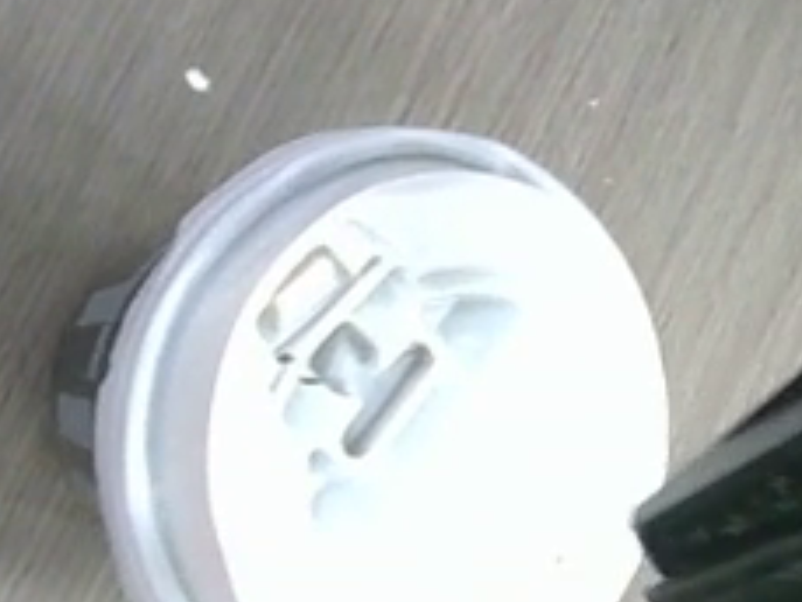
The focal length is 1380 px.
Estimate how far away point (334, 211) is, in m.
0.179
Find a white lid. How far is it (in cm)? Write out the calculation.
Pixel: (408, 414)
Edges: (103, 480), (659, 364)
Size in the image = √((659 − 103)² + (480 − 364)²) = 568 px
Actual size ≈ 8.2 cm
Depth = focal length × actual size / size in the image = 1380 × 8.2 / 568 = 19.9 cm
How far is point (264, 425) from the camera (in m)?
0.177
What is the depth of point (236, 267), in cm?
17.7
